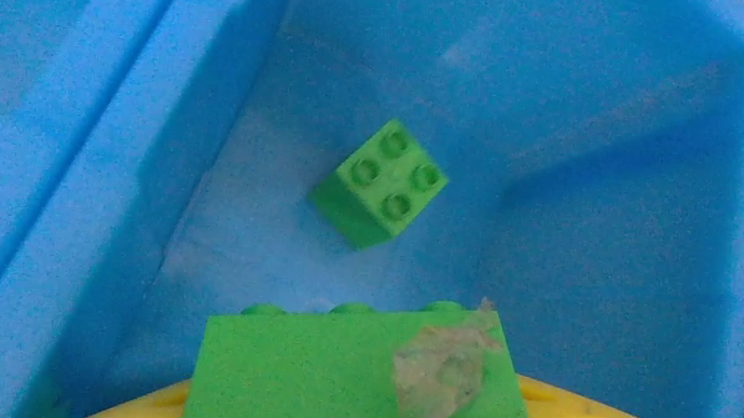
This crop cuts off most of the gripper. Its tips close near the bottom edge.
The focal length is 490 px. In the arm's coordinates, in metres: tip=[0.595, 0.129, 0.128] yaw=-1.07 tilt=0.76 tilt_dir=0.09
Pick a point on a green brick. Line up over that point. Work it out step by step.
Green brick: pixel (350, 396)
Spot straight below the gripper: (352, 400)
Error right in the image: about -0.009 m
Error up in the image: about 0.004 m
Image right, in the arm's axes = (cos(yaw), sin(yaw)) = (cos(-1.07), sin(-1.07)) = (0.480, -0.877)
Image up, in the arm's axes = (-sin(yaw), cos(yaw)) = (0.877, 0.480)
Move = error right * image right + error up * image up = -0.009 * (0.480, -0.877) + 0.004 * (0.877, 0.480) = (-0.001, 0.010) m
New position = tip + move = (0.595, 0.129) + (-0.001, 0.010) = (0.594, 0.139) m
Distance to move = sqrt((-0.001)^2 + 0.010^2) = 0.010 m
Lined up before moving (within 0.02 m)? 0.010 < 0.02, so yes
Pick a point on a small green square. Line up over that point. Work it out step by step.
Small green square: pixel (379, 181)
Spot straight below the gripper: (352, 400)
Error right in the image: about 0.033 m
Error up in the image: about 0.064 m
Image right, in the arm's axes = (cos(yaw), sin(yaw)) = (cos(-1.07), sin(-1.07)) = (0.480, -0.877)
Image up, in the arm's axes = (-sin(yaw), cos(yaw)) = (0.877, 0.480)
Move = error right * image right + error up * image up = 0.033 * (0.480, -0.877) + 0.064 * (0.877, 0.480) = (0.072, 0.002) m
New position = tip + move = (0.595, 0.129) + (0.072, 0.002) = (0.667, 0.131) m
Distance to move = sqrt(0.072^2 + 0.002^2) = 0.072 m
Lined up before moving (within 0.02 m)? 0.072 >= 0.02, so no
